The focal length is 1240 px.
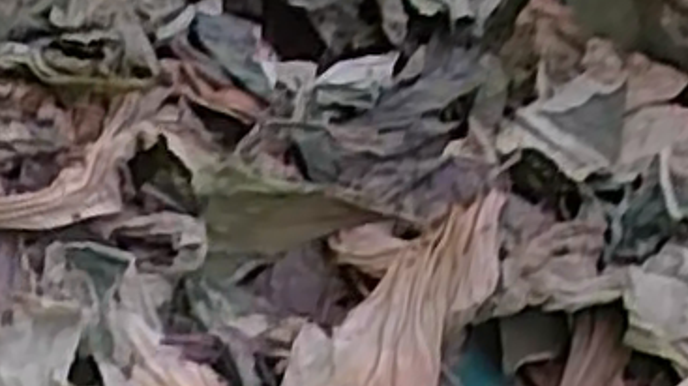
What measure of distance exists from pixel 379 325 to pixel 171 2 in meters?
0.457

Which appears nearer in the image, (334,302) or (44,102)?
(334,302)

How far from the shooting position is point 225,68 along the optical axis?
107.1 cm

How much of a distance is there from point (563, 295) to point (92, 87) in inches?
17.22

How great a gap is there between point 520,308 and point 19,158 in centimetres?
41.5

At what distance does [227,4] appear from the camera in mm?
1141

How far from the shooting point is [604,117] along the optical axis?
109.9cm

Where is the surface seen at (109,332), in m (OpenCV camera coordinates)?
(-0.157, 0.093, 0.817)

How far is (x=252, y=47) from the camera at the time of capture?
3.638 feet

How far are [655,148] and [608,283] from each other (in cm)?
18.9

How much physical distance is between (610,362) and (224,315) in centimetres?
27.7

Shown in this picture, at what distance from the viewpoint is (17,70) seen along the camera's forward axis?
110.8cm

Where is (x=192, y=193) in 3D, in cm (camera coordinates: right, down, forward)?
(-11.0, 0.1, 89.6)

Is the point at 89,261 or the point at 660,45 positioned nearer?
the point at 89,261

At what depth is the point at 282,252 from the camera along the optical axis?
931 mm

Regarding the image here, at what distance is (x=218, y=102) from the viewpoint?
104.4 centimetres

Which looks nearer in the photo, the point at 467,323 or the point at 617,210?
the point at 467,323

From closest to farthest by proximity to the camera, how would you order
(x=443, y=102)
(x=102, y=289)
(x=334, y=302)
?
(x=102, y=289)
(x=334, y=302)
(x=443, y=102)

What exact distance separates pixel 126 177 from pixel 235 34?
10.61 inches

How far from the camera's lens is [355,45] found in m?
1.113

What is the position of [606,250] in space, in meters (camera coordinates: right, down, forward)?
(0.201, 0.044, 0.965)

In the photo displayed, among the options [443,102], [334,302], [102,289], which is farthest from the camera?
[443,102]

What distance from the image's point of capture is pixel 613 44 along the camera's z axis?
110.7 cm
